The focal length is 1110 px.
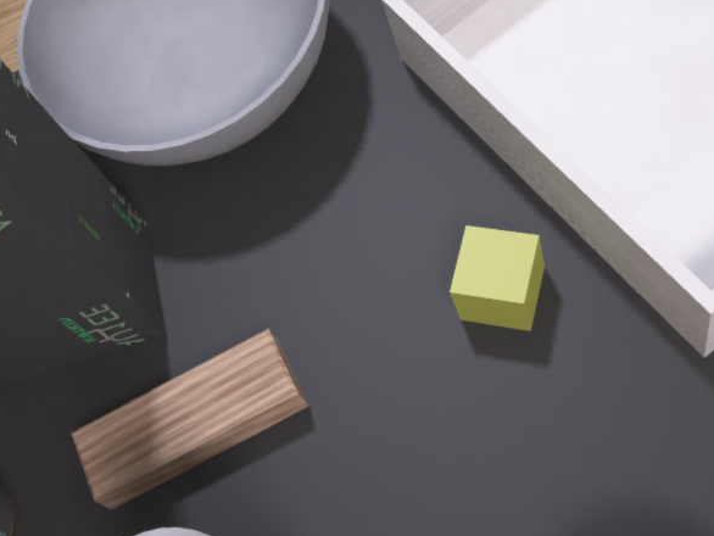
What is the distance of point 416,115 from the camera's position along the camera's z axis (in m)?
0.530

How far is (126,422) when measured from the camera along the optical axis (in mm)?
475

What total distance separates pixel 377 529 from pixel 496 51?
0.232 metres

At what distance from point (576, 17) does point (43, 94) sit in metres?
0.257

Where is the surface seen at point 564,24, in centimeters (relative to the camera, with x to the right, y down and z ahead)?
(9.8, -11.5, 52.8)

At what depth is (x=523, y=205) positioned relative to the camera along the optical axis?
1.631 ft

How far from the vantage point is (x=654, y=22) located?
20.36 inches

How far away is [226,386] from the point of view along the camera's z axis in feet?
1.546

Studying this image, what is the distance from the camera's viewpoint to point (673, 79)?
0.503 metres

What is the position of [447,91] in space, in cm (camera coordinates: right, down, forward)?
(4.2, -8.1, 51.3)

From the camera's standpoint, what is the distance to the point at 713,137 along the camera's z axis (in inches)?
19.15

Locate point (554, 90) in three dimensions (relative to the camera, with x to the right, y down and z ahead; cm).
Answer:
(9.2, -8.2, 51.4)

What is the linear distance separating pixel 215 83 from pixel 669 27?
0.727 feet

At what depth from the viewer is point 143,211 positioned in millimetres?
543

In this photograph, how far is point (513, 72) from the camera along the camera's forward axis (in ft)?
1.718
